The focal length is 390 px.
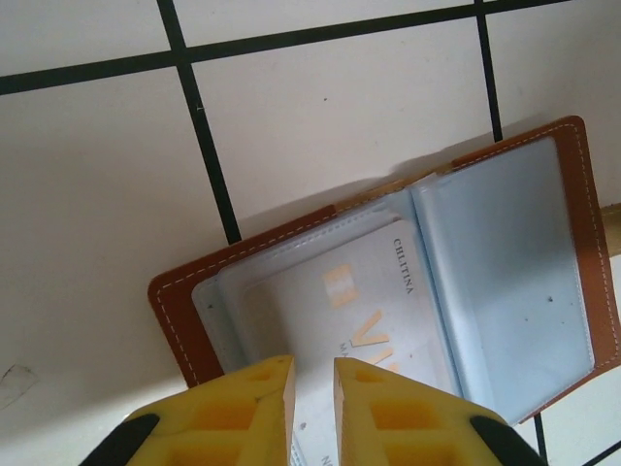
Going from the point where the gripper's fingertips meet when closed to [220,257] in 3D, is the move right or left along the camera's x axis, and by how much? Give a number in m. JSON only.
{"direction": "left", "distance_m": 0.025}

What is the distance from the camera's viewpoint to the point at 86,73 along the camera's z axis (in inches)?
3.68

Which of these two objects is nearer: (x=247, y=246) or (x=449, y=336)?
(x=247, y=246)

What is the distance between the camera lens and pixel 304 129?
0.113m

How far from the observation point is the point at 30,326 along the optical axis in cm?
9.6

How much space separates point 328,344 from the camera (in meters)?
0.112

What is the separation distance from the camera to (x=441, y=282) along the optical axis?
123 millimetres

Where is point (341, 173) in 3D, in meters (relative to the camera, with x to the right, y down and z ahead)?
(0.010, -0.019, 0.119)

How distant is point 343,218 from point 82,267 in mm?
71

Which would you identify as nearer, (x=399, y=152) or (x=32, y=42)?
(x=32, y=42)

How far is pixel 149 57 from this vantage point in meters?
0.098

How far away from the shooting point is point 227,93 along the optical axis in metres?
0.105

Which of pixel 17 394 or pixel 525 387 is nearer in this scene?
pixel 17 394

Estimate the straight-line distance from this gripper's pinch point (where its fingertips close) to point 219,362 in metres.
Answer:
0.029

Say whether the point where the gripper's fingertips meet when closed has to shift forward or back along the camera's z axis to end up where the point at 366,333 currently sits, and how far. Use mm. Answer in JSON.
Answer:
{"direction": "forward", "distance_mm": 22}

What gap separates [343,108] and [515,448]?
0.095 meters

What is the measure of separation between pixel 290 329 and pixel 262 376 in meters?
0.028

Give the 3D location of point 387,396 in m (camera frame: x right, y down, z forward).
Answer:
(0.014, 0.029, 0.070)

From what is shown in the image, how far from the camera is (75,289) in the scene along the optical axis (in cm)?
9.8

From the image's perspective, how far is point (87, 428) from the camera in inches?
4.06

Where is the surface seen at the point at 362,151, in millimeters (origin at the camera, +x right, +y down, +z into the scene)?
(17, -26, 120)

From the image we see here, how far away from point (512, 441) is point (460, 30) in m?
0.123

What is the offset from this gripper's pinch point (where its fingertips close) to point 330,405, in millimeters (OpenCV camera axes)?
(5, 16, 20)

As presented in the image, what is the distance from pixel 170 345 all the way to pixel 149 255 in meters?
0.025

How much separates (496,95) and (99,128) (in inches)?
4.99
